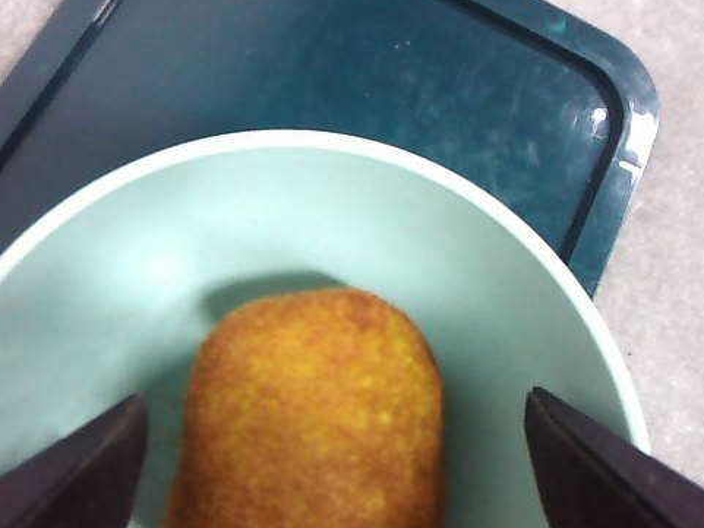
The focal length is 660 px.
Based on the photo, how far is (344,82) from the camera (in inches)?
7.50

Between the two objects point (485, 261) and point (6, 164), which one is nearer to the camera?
point (485, 261)

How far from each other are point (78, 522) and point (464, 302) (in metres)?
0.084

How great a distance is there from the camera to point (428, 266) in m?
0.145

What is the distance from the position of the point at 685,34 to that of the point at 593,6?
31 millimetres

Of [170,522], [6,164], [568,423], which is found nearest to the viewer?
[568,423]

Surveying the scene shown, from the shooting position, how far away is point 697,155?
0.669 ft

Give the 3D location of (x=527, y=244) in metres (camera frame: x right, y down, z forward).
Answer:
(0.032, -0.004, 0.123)

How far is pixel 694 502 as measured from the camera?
0.083m

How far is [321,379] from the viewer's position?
123 mm

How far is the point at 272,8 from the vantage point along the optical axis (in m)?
0.193

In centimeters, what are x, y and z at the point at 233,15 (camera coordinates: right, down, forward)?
(-3.4, -7.2, 19.1)

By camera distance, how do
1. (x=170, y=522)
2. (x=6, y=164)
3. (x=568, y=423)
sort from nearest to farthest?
(x=568, y=423) < (x=170, y=522) < (x=6, y=164)

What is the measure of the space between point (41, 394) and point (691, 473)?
6.36 inches

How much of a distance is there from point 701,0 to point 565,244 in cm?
10.2

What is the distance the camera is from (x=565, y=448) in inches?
4.09

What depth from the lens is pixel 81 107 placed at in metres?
0.178

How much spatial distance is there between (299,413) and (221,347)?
2.2 cm

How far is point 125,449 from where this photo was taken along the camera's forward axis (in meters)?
0.111

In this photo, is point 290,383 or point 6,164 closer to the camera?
point 290,383

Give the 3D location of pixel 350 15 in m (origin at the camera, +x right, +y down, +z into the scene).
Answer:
(0.000, -0.074, 0.196)

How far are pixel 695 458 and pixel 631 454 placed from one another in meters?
0.102

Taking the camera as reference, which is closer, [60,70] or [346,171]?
[346,171]
